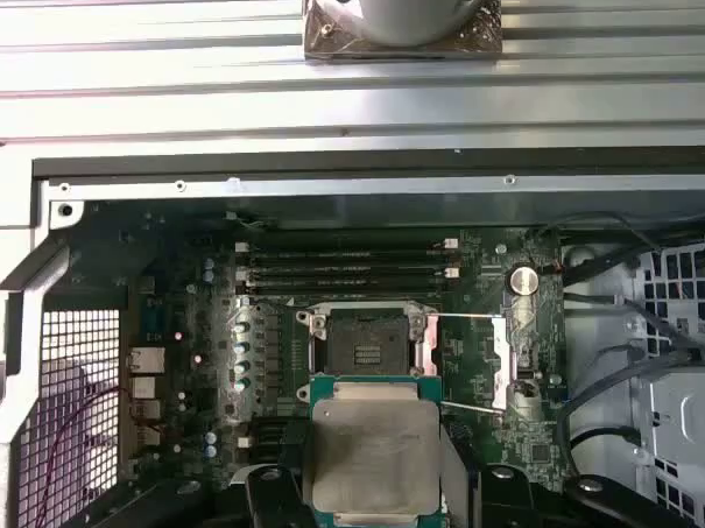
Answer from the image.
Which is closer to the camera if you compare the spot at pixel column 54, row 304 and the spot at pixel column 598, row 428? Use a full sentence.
Checking the spot at pixel column 54, row 304 against the spot at pixel column 598, row 428, the one with less depth is the spot at pixel column 54, row 304.

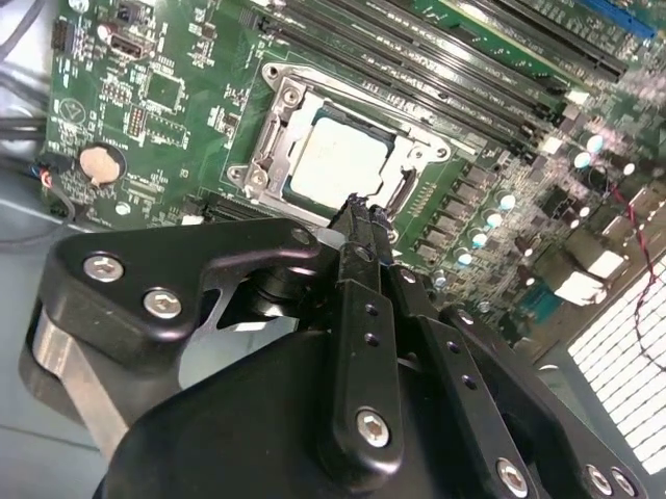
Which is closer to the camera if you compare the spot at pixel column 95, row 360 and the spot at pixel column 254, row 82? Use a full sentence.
Checking the spot at pixel column 95, row 360 against the spot at pixel column 254, row 82, the one with less depth is the spot at pixel column 95, row 360.

